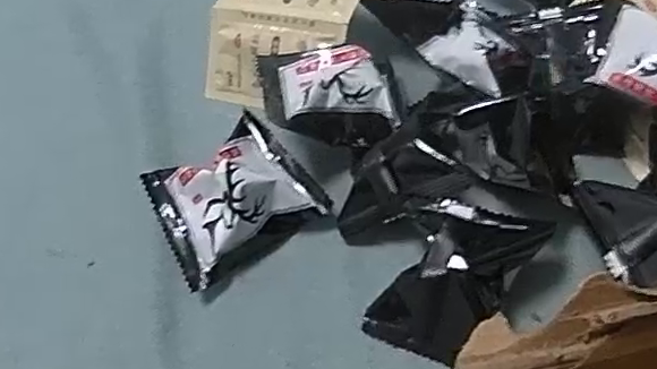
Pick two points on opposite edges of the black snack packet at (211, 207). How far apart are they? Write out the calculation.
Actual size ≈ 6.1 cm
Edge pixels: (165, 237), (292, 158)
Size in the image = √((292 − 165)² + (237 − 158)²) = 150 px
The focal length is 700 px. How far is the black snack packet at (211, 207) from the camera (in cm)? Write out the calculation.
Distance = focal length × actual size ÷ size in the image = 700 × 6.1 ÷ 150 = 28.5 cm
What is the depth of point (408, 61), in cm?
32.8
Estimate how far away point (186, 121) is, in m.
0.336
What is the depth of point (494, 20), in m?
0.305
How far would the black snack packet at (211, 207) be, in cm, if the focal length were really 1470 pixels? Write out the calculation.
Distance = focal length × actual size ÷ size in the image = 1470 × 6.1 ÷ 150 = 59.8 cm
